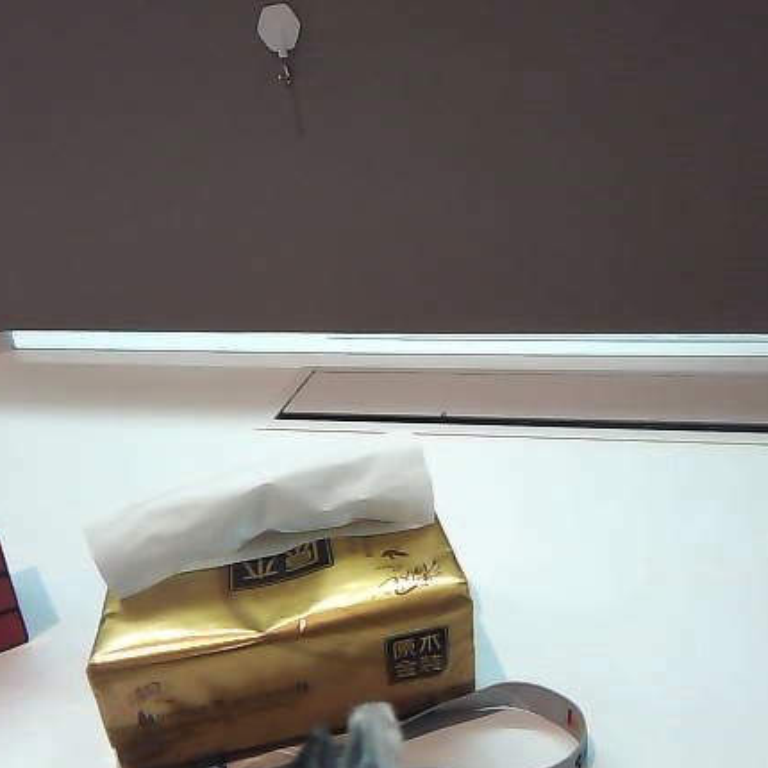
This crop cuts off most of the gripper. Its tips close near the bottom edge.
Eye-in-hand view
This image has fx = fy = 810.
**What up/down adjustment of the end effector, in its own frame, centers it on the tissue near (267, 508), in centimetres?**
Shift 10.5 cm down.

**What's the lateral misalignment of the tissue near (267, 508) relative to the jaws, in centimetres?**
It comes to 5.2 cm to the left.

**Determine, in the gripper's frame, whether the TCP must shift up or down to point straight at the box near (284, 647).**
Move down.

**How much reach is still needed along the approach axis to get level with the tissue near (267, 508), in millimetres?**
182 mm in the pointing direction.

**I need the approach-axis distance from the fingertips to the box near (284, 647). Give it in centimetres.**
About 13.8 cm, forward only.

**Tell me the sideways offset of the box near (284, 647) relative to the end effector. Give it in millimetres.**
It comes to 41 mm to the left.

